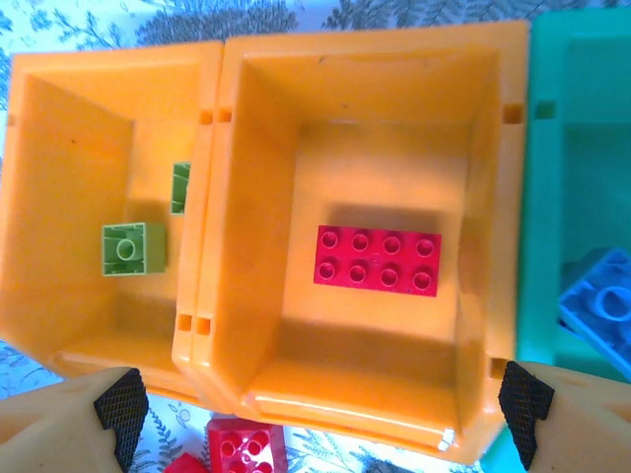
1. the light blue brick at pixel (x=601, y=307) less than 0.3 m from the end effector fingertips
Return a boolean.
true
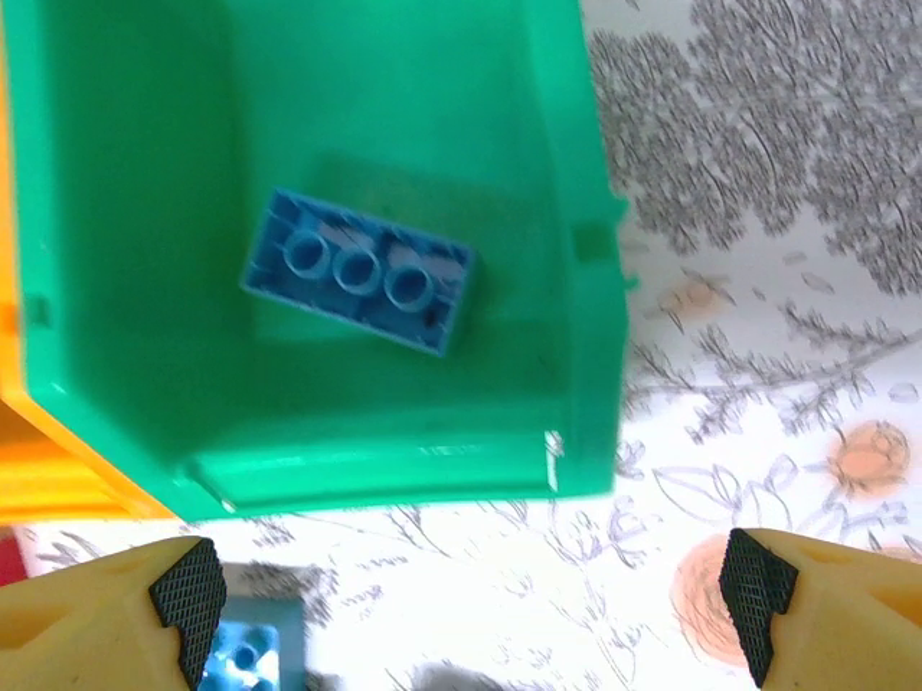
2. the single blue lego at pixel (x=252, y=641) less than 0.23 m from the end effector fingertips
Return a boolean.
true
